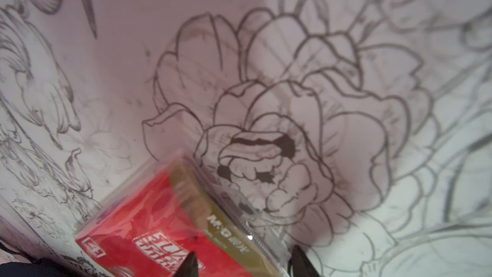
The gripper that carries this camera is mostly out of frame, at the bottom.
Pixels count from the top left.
Counting only the direction the gripper points, the slick-looking red packet is ahead of the jaw tips by 1.8 centimeters.
The in-plane displacement between the gripper axis and the slick-looking red packet amounts to 4.0 centimeters left and 0.8 centimeters up.
